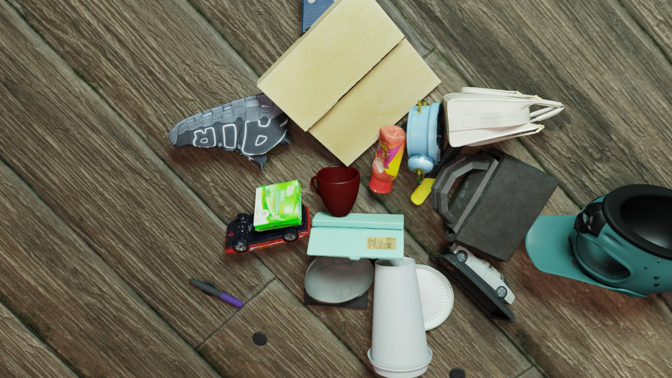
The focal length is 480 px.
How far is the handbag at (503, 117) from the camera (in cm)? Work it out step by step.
Edge pixels: (444, 114), (563, 109)
Physical size parallel to the image plane ≈ 20.8 cm
Size in the image = √((563 − 444)² + (114 − 109)²) = 119 px
Depth = focal length × physical size / size in the image = 480 × 20.8 / 119 = 83.9 cm
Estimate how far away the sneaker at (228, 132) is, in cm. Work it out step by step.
Edge pixels: (189, 117), (289, 144)
Physical size parallel to the image plane ≈ 20.8 cm
Size in the image = √((289 − 189)² + (144 − 117)²) = 104 px
Depth = focal length × physical size / size in the image = 480 × 20.8 / 104 = 96.0 cm
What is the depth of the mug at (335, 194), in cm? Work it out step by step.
Edge pixels: (336, 165), (336, 217)
Physical size parallel to the image plane ≈ 10.5 cm
Size in the image = 217 − 165 = 52 px
Depth = focal length × physical size / size in the image = 480 × 10.5 / 52 = 96.9 cm
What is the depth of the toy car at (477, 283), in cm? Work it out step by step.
Edge pixels: (444, 250), (514, 317)
Physical size parallel to the image plane ≈ 19.9 cm
Size in the image = √((514 − 444)² + (317 − 250)²) = 97 px
Depth = focal length × physical size / size in the image = 480 × 19.9 / 97 = 98.5 cm
